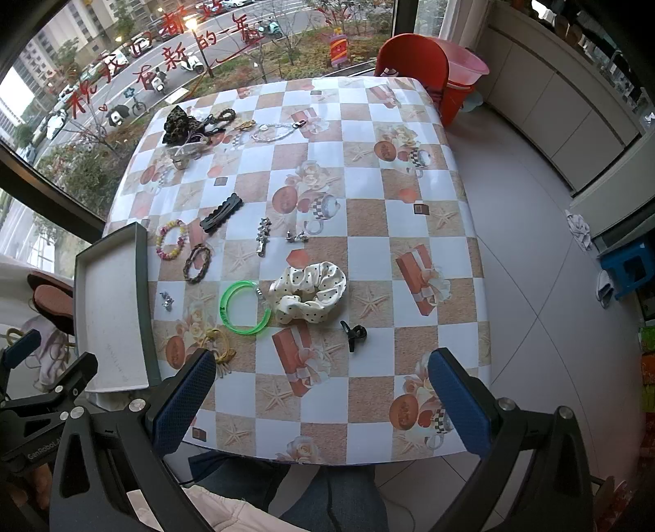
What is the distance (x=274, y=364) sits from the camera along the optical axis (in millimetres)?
328

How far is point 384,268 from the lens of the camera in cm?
35.3

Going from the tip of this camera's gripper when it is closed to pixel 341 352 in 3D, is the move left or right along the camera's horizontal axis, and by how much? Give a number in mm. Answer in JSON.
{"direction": "right", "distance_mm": 26}

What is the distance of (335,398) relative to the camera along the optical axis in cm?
31.2

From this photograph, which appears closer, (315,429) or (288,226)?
(315,429)

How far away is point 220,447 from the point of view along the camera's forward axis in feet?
0.968

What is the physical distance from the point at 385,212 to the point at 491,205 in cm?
98.7

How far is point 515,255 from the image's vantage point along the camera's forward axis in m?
0.922

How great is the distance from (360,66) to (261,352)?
162.1 cm

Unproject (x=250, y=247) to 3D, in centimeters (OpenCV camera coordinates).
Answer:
(-10.8, -4.9, 37.4)

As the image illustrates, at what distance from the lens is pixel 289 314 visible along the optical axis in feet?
1.047

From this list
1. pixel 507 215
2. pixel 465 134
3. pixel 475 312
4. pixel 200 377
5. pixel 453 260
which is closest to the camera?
pixel 200 377

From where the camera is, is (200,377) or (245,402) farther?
(245,402)

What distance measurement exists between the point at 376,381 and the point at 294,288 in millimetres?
166

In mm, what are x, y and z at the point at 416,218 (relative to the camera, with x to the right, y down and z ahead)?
(149, -96, 369)

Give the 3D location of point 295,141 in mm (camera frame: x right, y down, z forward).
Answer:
(-48, -261, 426)

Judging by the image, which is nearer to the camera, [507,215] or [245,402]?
[245,402]

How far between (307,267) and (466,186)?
1083 mm

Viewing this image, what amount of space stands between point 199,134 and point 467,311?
0.615m

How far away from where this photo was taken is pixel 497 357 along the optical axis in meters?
0.824

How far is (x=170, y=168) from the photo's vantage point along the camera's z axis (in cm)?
43.4

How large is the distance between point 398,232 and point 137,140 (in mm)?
2226

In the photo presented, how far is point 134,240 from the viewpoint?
38.7 cm

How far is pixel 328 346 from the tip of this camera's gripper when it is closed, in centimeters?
20.9

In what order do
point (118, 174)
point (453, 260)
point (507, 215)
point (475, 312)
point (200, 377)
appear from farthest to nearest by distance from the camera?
point (118, 174)
point (507, 215)
point (453, 260)
point (475, 312)
point (200, 377)

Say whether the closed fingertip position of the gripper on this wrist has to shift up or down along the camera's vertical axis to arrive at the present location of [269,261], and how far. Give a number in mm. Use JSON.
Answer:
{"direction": "up", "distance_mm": 63}

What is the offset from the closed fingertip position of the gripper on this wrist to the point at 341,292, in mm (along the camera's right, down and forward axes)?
(25, -19, 196)
